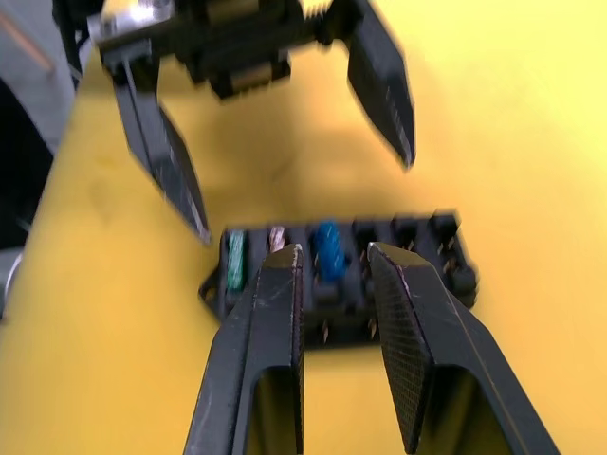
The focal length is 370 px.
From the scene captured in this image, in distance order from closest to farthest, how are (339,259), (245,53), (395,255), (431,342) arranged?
(431,342) → (395,255) → (339,259) → (245,53)

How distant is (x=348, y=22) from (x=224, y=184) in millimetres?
94

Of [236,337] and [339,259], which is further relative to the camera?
[339,259]

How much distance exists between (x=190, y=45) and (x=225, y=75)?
0.022m

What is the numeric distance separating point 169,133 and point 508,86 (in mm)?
192

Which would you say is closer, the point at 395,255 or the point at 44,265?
the point at 395,255

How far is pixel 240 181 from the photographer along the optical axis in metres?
0.184

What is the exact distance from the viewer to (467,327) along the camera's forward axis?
6.5 cm

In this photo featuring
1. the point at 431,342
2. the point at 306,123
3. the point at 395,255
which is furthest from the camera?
the point at 306,123

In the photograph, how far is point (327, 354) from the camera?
142 mm

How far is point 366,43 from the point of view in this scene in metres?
0.151

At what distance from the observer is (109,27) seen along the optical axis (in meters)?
0.141

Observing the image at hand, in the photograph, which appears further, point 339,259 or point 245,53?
point 245,53

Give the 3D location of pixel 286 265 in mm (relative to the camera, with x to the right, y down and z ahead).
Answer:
(-4, 9, 79)

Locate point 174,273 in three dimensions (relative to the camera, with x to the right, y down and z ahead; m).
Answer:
(-0.056, 0.021, 0.159)

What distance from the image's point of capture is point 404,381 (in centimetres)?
7.1

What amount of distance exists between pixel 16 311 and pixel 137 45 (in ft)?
0.397

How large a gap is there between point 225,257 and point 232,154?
77mm

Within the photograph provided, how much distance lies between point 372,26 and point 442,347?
0.139 m

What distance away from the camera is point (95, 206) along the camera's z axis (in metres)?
0.179

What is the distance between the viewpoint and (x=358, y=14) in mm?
157

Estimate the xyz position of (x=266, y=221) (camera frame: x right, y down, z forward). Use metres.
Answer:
(-0.018, -0.002, 0.173)

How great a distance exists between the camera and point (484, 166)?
0.185 m
